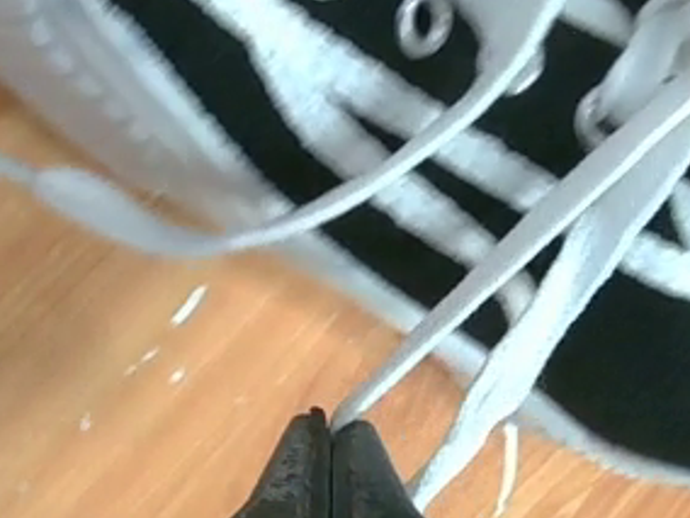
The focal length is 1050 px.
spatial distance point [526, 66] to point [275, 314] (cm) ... 8
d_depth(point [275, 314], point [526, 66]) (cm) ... 6
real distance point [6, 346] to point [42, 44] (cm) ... 6
